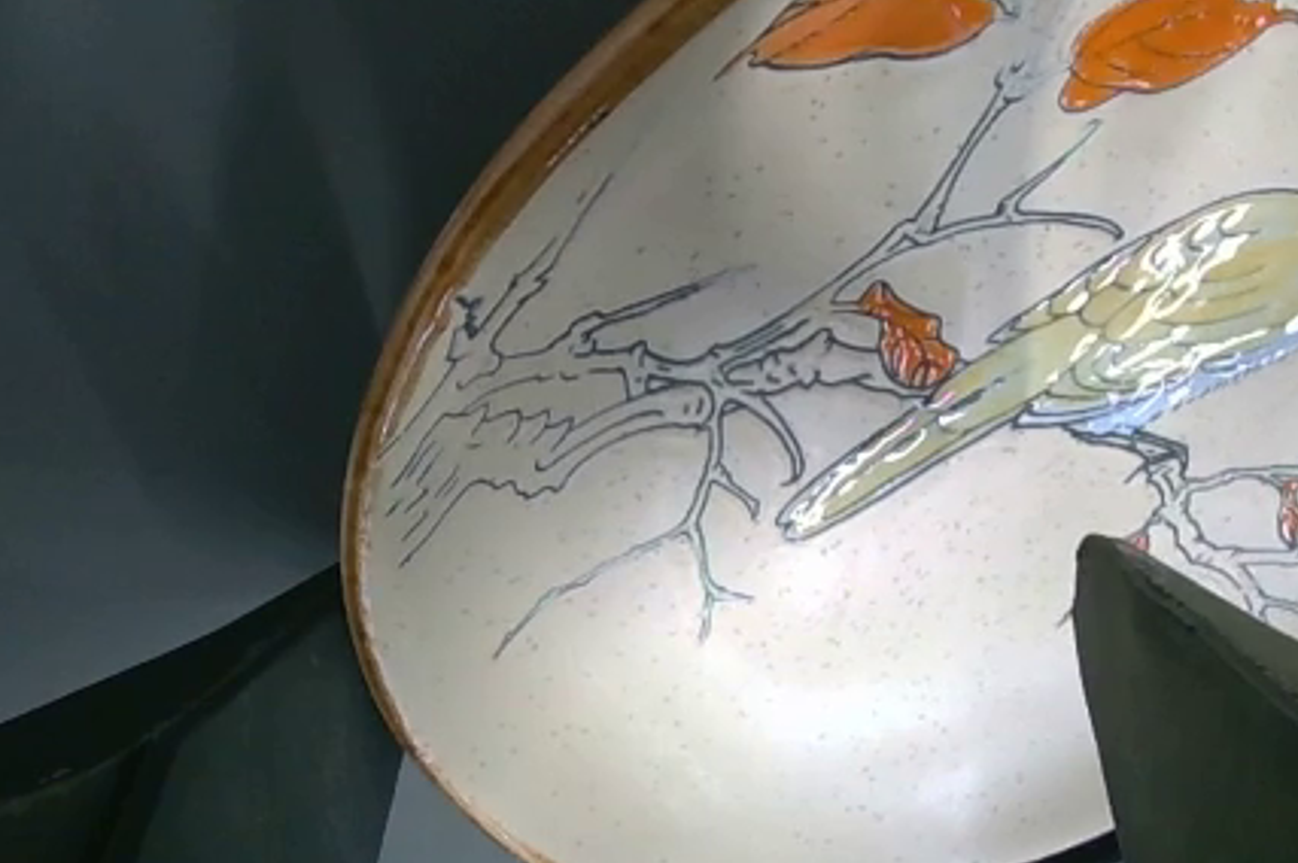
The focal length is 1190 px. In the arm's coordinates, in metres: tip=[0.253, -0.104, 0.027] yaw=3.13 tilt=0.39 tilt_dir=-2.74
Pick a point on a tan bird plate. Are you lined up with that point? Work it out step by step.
Tan bird plate: pixel (1171, 156)
Where the gripper would land: (735, 548)
Gap right in the picture ≈ 0.053 m
Gap up in the picture ≈ 0.046 m
Picture right, in the arm's axes = (cos(yaw), sin(yaw)) = (cos(3.13), sin(3.13)) = (-1.000, 0.012)
Picture up, in the arm's axes = (-sin(yaw), cos(yaw)) = (-0.012, -1.000)
Move = gap right × picture right + gap up × picture up = 0.053 × (-1.000, 0.012) + 0.046 × (-0.012, -1.000) = (-0.054, -0.045) m
Target = tip + move = (0.253, -0.104) + (-0.054, -0.045) = (0.199, -0.149) m
Length of the move = √((-0.054)² + (-0.045)²) = 0.070 m
Lined up (within 0.02 m)? 0.070 ≥ 0.02, so no
